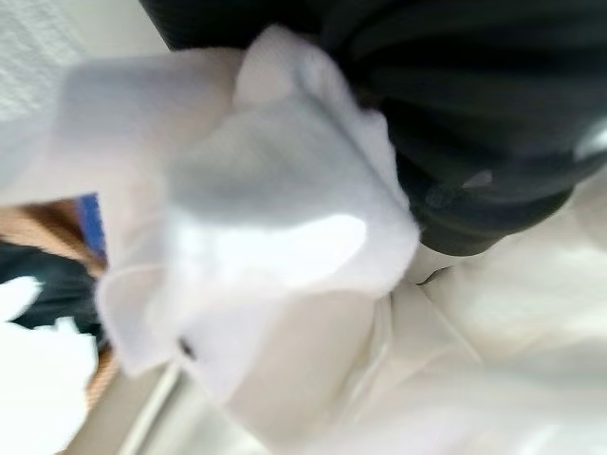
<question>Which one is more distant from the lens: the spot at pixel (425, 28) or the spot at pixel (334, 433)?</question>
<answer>spot at pixel (334, 433)</answer>
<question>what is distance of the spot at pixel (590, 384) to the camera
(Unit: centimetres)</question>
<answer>11.0</answer>
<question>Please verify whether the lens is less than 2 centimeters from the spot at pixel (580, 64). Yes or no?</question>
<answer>No</answer>
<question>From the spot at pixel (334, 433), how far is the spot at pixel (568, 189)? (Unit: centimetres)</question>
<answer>9.9</answer>
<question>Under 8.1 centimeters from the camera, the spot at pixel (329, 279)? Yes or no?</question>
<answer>Yes</answer>
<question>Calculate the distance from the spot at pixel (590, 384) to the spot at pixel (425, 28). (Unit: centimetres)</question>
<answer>13.7</answer>
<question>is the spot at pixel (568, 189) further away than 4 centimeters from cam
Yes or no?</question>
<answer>Yes</answer>
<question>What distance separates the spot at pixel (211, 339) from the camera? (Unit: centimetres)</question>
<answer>6.4</answer>
